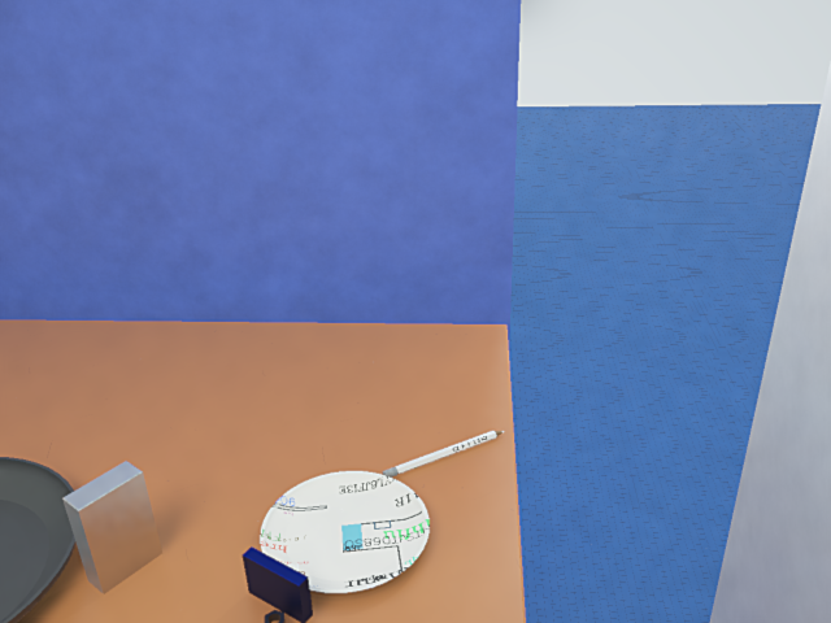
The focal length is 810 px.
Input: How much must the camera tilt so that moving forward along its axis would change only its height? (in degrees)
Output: 61
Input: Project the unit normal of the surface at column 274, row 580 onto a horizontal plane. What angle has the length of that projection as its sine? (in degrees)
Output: 89
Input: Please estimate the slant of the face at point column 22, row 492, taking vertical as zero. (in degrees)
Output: 62
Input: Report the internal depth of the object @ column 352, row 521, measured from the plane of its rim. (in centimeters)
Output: 0.9
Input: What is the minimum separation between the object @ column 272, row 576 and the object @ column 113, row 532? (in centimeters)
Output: 9.9
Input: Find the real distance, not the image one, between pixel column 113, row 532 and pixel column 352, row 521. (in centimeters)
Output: 21.0
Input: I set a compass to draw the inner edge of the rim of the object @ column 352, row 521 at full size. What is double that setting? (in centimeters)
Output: 14.8
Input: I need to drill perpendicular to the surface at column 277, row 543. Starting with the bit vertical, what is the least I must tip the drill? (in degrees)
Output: 21
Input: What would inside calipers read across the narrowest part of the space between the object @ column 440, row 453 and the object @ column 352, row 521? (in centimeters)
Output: 0.8
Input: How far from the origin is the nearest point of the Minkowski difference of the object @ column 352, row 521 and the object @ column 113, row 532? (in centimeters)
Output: 8.9
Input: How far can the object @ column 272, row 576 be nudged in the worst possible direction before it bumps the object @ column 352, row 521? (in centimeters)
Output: 0.9
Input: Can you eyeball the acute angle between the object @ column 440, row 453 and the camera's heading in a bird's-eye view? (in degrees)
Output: 63
